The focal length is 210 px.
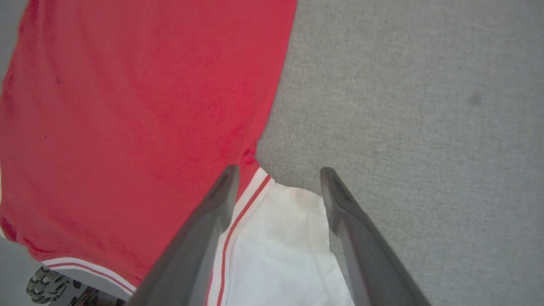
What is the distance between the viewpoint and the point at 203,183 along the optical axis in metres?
0.18

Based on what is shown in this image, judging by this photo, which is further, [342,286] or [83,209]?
[83,209]

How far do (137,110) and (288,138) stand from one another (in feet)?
0.47

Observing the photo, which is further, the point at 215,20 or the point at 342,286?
the point at 215,20

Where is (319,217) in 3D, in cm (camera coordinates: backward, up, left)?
(-16.4, -5.1, -3.7)

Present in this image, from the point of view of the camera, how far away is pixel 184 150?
18.3 centimetres

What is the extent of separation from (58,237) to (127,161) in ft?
0.37

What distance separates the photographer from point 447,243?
6.28 inches

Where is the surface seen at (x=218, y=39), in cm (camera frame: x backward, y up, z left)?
(-18.5, 10.1, 4.8)

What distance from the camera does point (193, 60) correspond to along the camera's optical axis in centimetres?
18.7

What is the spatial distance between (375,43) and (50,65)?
323 mm

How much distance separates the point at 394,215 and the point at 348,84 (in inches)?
4.32

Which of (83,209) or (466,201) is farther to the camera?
(83,209)

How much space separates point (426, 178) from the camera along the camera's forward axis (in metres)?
0.16

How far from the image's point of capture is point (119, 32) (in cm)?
19.8

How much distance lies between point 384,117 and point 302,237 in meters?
0.12

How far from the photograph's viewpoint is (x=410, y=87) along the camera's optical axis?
0.545 feet

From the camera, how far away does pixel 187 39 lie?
0.19 m

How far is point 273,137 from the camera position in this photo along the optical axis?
174 millimetres

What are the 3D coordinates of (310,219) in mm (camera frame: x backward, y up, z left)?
(-165, -53, -30)

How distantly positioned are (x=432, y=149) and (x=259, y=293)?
0.589 feet
